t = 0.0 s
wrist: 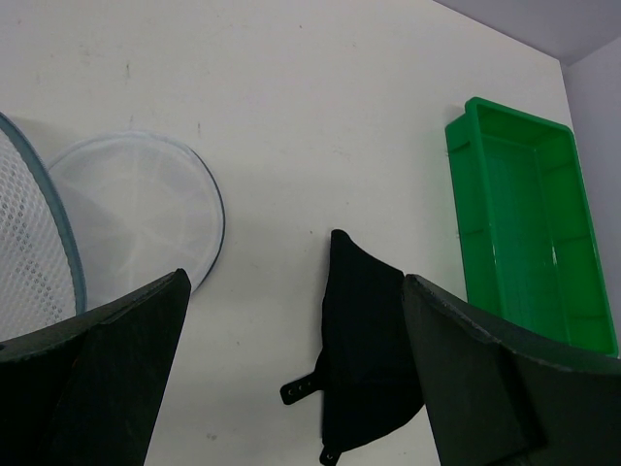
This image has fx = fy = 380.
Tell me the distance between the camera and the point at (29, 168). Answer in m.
0.226

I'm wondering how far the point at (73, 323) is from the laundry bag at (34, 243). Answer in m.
0.265

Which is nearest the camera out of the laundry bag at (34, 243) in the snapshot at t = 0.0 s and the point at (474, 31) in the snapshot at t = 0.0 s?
laundry bag at (34, 243) in the snapshot at t = 0.0 s

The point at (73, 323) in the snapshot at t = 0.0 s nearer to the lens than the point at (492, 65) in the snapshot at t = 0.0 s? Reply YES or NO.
YES

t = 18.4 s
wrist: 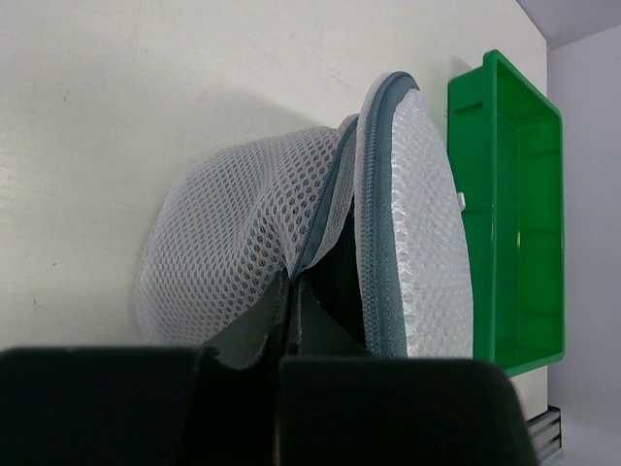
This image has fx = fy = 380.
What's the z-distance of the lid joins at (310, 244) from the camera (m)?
0.136

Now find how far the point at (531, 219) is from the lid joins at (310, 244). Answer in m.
0.568

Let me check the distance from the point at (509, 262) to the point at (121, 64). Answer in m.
0.562

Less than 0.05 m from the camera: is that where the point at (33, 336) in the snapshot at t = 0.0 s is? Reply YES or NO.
NO

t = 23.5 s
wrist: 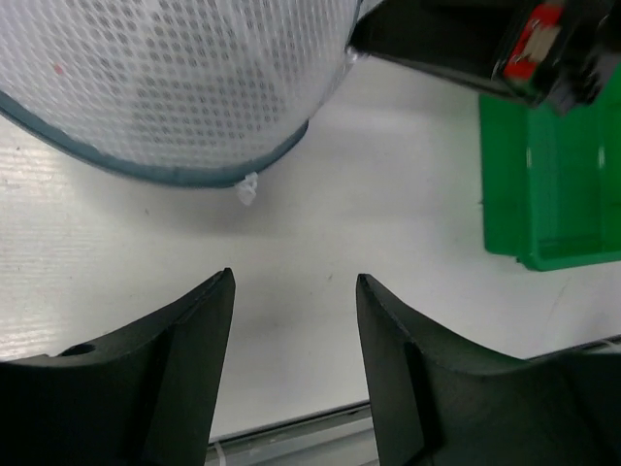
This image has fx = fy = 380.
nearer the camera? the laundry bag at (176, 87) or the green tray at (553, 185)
laundry bag

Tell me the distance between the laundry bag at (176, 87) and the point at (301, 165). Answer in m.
0.177

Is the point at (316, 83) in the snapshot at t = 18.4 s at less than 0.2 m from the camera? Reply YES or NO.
NO

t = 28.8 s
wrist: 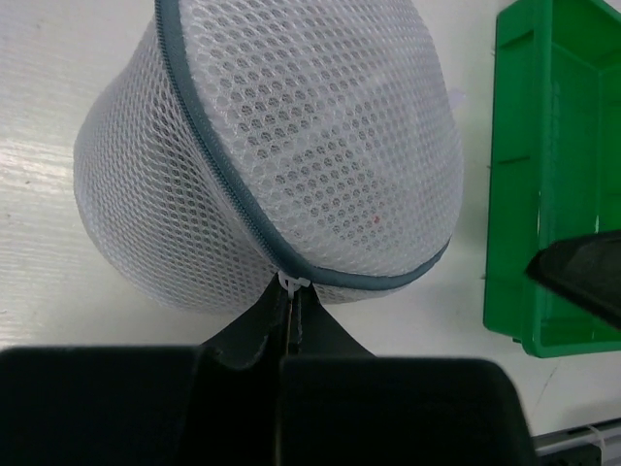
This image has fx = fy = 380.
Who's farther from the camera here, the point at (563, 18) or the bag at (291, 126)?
point at (563, 18)

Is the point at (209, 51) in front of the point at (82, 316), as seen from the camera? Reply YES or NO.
YES

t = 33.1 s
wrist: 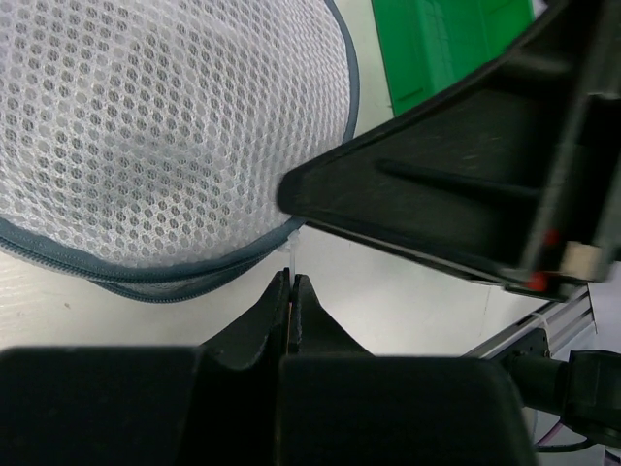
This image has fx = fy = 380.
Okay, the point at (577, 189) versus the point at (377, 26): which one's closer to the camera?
point at (577, 189)

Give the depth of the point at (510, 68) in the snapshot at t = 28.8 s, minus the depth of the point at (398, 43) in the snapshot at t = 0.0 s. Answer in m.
-0.179

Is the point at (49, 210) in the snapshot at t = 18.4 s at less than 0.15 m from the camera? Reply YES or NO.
NO

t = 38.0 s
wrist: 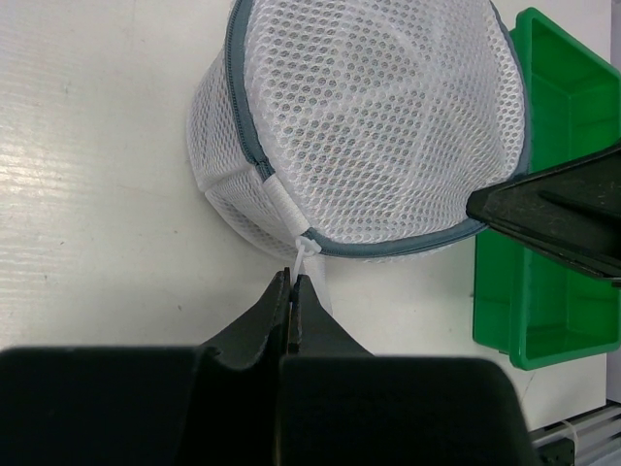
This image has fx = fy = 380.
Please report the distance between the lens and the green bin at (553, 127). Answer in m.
0.527

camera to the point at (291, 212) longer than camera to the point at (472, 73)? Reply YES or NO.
NO

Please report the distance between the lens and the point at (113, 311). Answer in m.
0.234

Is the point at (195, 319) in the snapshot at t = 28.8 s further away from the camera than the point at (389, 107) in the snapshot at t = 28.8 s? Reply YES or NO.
YES

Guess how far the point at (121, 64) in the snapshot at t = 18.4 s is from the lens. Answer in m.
0.225

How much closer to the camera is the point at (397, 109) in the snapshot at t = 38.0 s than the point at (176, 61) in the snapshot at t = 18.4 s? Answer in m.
0.089

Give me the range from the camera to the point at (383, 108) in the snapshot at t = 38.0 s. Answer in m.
0.152

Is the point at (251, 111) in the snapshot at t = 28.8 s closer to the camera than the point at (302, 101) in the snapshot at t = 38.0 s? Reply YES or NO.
YES

